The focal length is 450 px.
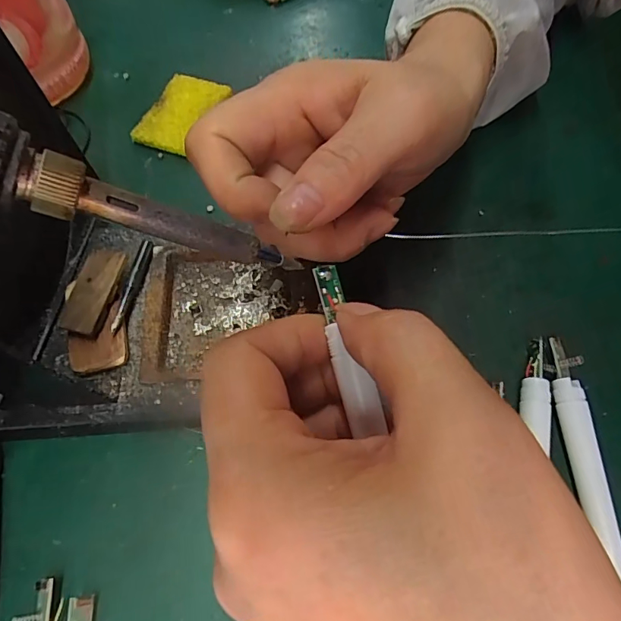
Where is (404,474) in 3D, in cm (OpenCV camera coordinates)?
(1.8, 3.1, 8.6)

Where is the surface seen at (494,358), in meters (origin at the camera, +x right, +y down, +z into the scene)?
(0.084, 0.022, 0.206)

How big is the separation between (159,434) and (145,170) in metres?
0.153

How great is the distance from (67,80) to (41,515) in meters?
0.244

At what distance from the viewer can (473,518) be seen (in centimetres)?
8.0

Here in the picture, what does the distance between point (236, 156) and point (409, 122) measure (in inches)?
2.27

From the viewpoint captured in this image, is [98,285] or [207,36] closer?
[98,285]

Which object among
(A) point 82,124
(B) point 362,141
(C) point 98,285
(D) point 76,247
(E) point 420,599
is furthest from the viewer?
(A) point 82,124

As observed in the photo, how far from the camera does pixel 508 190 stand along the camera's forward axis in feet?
0.798

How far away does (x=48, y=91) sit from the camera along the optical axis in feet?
0.888

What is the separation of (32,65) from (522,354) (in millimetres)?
303

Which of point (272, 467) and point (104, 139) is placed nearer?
point (272, 467)

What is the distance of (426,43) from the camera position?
202 millimetres

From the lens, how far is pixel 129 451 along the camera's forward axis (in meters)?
0.194

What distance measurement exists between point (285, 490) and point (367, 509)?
0.015m

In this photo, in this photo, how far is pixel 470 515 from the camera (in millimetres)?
81

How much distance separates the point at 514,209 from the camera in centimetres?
23.9

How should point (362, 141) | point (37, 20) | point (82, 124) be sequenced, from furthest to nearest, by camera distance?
point (82, 124), point (37, 20), point (362, 141)

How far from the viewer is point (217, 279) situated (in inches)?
8.82

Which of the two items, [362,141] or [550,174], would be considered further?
[550,174]

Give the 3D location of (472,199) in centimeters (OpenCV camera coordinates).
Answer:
(8.6, -5.9, 24.1)

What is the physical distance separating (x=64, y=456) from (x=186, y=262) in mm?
102

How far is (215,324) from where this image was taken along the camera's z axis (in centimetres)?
21.2
